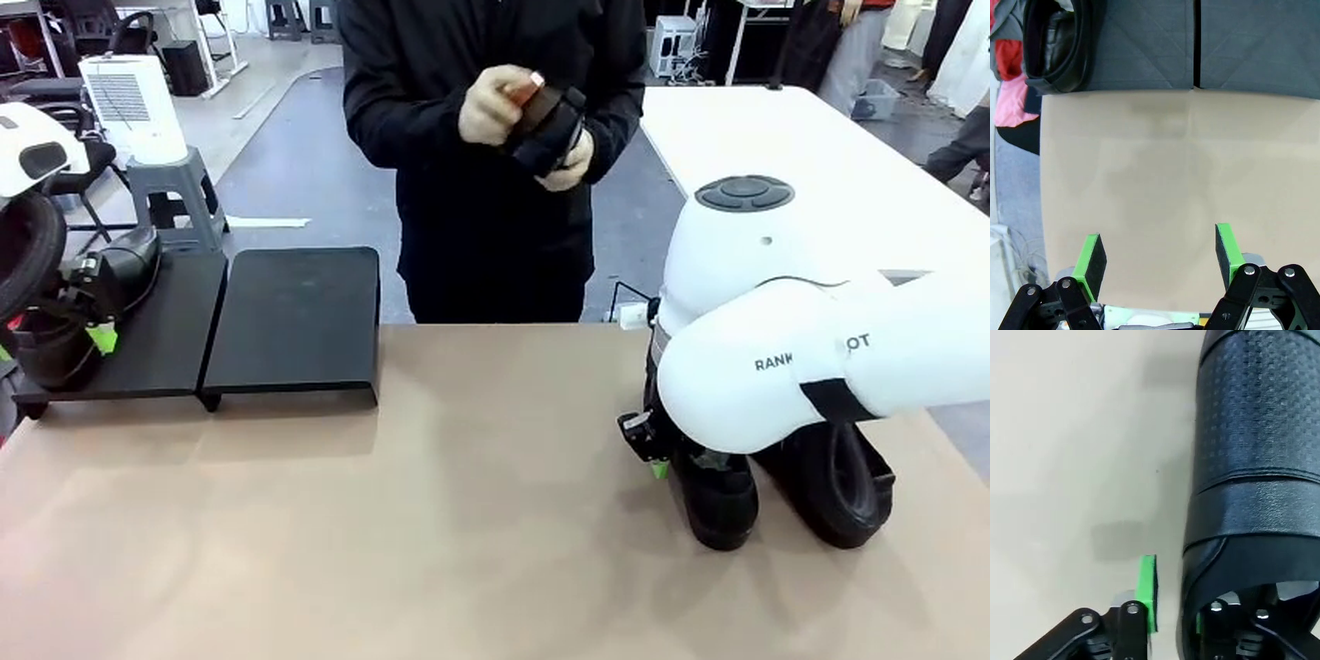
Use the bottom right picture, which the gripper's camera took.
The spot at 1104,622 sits 0.10 m from the camera.
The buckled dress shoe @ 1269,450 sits 0.12 m from the camera.
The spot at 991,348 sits 0.16 m from the camera.
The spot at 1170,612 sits 0.22 m from the camera.
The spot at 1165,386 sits 0.17 m from the camera.
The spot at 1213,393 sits 0.14 m from the camera.
